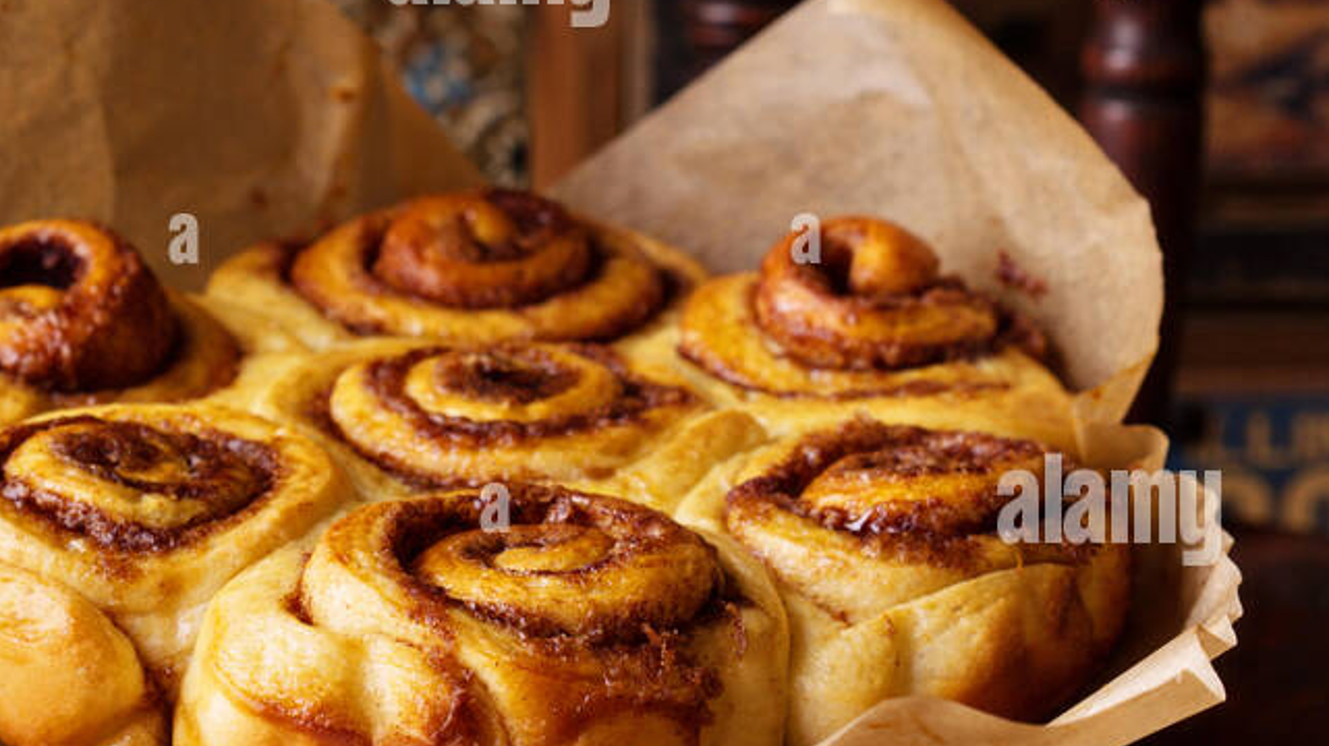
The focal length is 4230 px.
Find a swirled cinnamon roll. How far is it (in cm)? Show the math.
Position in the image: (486, 666)
Opposite edges: (185, 682), (786, 643)
Size in the image = sqrt((786 - 185)^2 + (682 - 643)^2) = 602 px
Physical size ≈ 9.6 cm
Depth = focal length * physical size / size in the image = 4230 * 9.6 / 602 = 67.5 cm
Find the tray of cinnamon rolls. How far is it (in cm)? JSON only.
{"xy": [469, 510], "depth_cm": 71.0}
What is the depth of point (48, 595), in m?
0.691
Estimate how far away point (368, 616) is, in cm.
67.4
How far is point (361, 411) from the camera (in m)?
0.763
